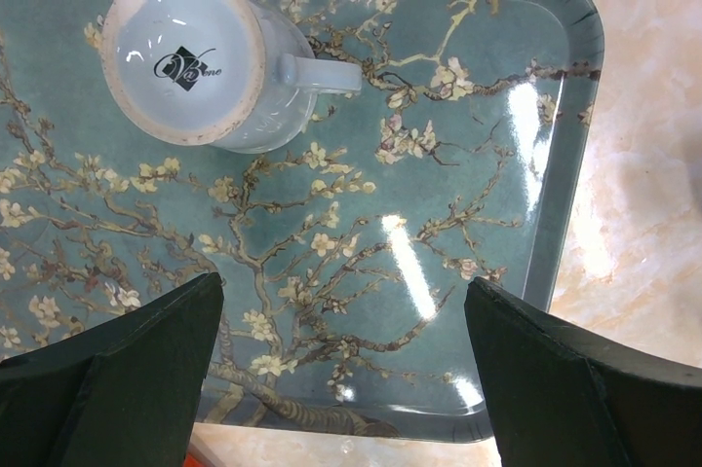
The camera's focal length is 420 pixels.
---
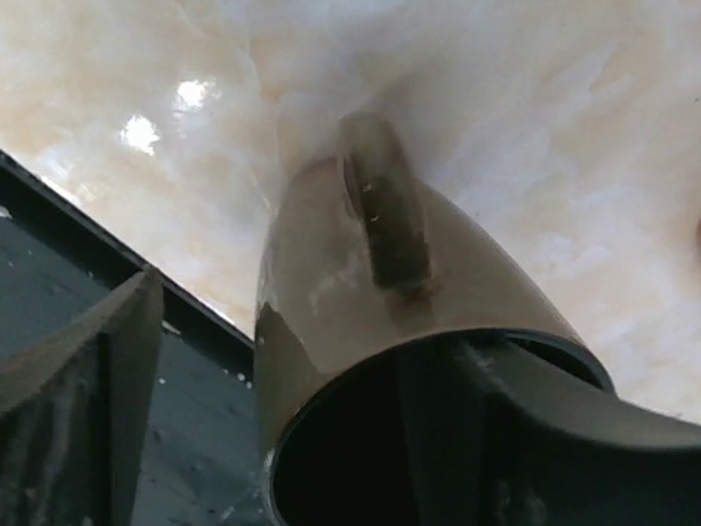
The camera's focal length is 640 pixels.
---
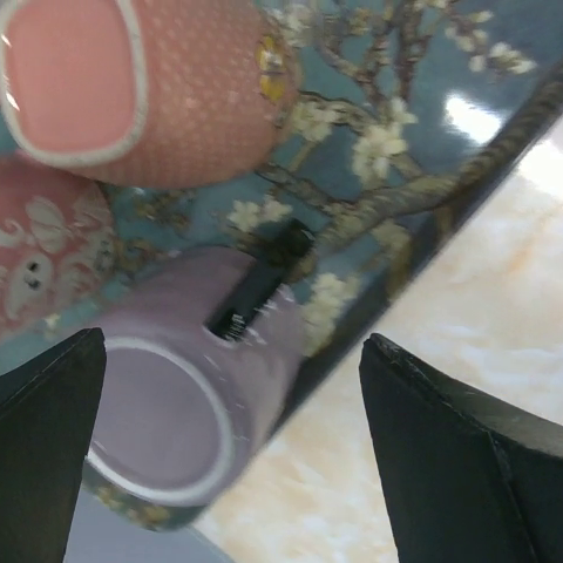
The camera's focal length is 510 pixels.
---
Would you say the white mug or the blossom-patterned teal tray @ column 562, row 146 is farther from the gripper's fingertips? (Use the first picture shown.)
blossom-patterned teal tray

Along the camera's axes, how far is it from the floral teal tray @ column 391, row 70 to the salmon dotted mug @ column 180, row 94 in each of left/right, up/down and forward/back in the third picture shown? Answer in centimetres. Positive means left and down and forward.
7.9, 3.2, -6.1

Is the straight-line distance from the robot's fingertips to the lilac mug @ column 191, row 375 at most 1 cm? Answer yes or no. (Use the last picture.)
no

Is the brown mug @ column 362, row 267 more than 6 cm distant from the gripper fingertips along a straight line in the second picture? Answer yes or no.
no

